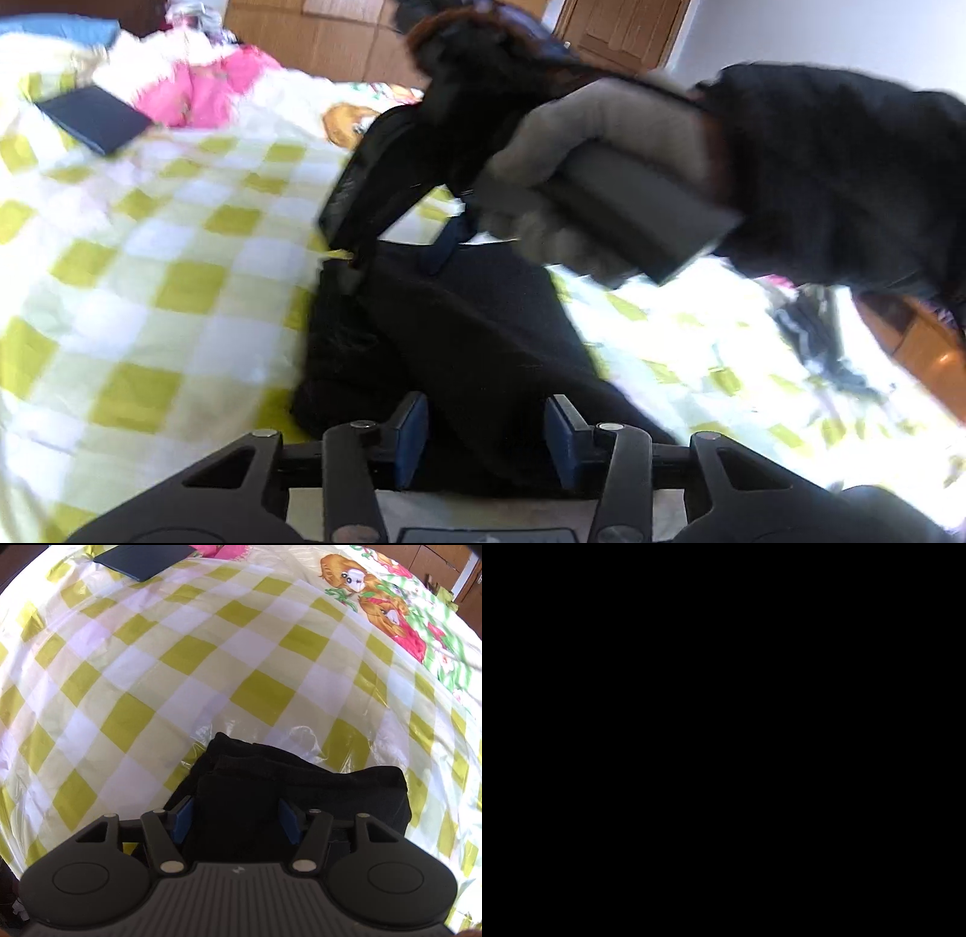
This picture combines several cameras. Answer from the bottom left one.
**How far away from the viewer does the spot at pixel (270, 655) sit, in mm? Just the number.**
267

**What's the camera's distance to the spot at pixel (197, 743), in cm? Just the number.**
22.1

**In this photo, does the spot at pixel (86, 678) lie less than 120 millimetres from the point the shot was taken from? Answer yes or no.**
no

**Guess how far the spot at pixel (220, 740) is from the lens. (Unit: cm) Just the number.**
20.2

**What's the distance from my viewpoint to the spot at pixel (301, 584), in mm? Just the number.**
335

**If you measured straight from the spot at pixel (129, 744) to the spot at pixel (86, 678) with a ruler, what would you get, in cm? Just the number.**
13.3

